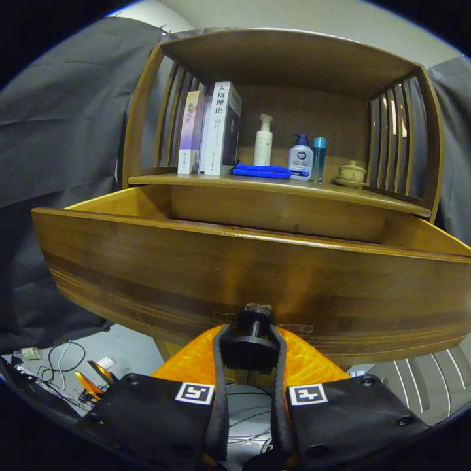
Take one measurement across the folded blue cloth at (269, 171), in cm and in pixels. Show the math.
Physical size ≈ 13.5 cm
Edge pixels: (232, 169), (291, 173)
Size in the image = √((291 − 232)² + (173 − 169)²) = 59 px
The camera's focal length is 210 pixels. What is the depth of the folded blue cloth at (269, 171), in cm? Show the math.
Depth = focal length × physical size ÷ size in the image = 210 × 13.5 ÷ 59 = 48.1 cm
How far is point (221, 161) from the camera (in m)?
0.427
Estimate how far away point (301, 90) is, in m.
0.491
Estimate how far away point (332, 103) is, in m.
0.495
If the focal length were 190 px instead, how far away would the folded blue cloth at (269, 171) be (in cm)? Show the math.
Depth = focal length × physical size ÷ size in the image = 190 × 13.5 ÷ 59 = 43.5 cm
